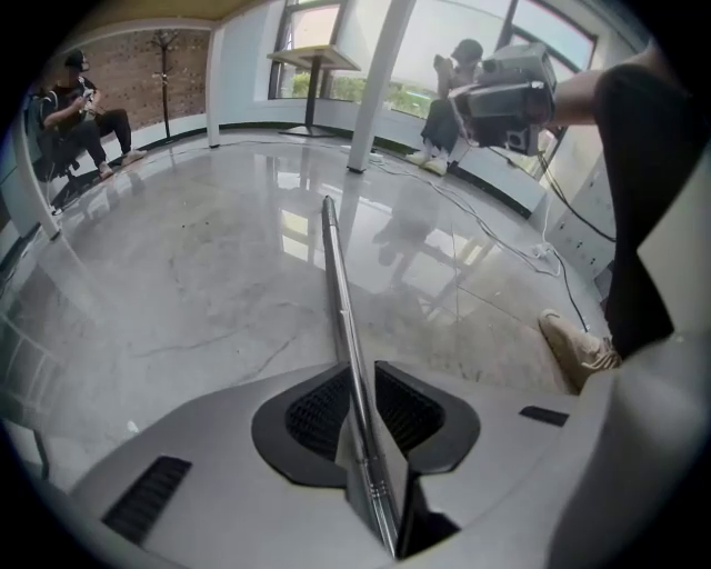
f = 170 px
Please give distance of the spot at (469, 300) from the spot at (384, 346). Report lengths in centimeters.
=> 15.0 cm
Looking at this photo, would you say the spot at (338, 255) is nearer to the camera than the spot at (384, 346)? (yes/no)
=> no
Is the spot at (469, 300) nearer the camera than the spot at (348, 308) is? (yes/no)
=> no
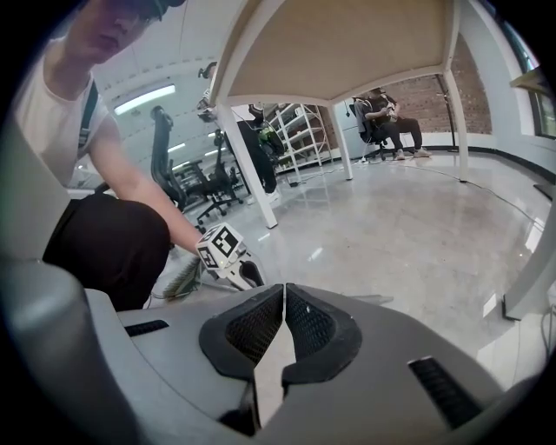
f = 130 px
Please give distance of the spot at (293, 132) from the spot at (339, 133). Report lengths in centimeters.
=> 314.7 cm
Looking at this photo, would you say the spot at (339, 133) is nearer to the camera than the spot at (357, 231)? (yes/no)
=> no
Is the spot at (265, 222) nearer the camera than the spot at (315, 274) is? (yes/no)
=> no
